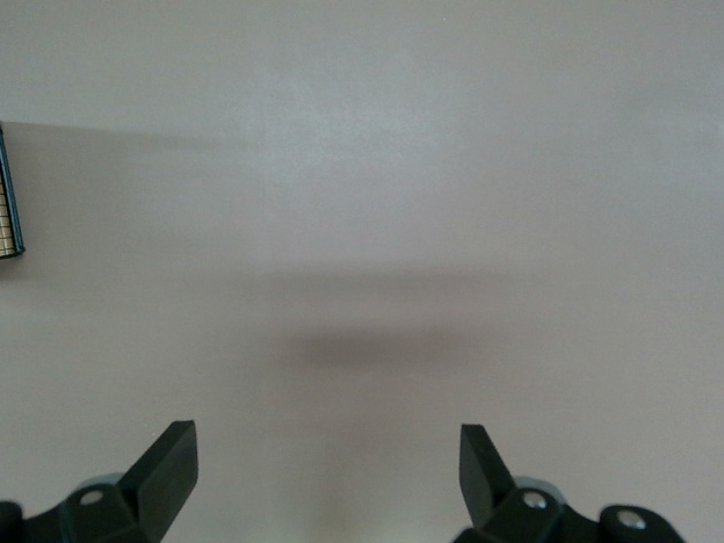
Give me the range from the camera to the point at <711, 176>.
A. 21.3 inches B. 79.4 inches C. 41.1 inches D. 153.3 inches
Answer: A.
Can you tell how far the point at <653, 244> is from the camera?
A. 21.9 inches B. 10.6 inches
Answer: A.
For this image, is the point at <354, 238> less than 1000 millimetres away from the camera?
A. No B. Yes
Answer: B.
